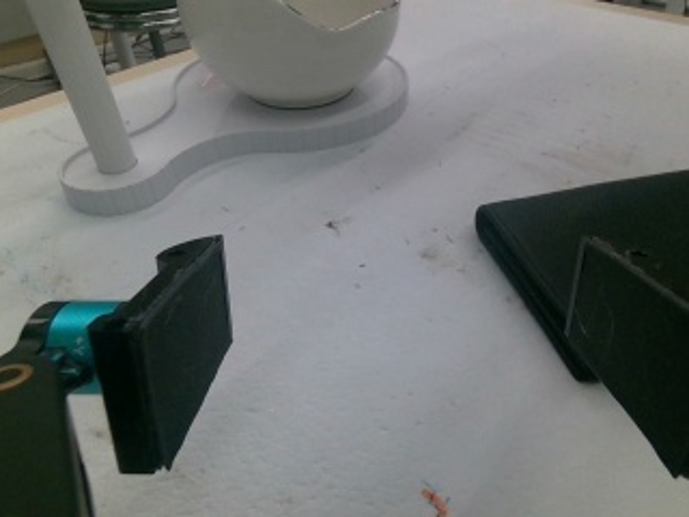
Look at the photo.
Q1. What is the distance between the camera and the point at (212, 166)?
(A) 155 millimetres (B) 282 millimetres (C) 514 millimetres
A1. B

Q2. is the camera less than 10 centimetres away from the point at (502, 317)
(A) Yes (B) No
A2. B

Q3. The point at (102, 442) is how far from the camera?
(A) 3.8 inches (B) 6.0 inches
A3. B

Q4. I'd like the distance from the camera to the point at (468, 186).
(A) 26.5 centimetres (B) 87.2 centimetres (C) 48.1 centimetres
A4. A

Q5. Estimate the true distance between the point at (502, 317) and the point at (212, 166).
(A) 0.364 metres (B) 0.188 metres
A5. B

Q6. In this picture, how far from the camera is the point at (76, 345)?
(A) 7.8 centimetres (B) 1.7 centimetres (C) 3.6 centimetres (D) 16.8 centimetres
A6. A

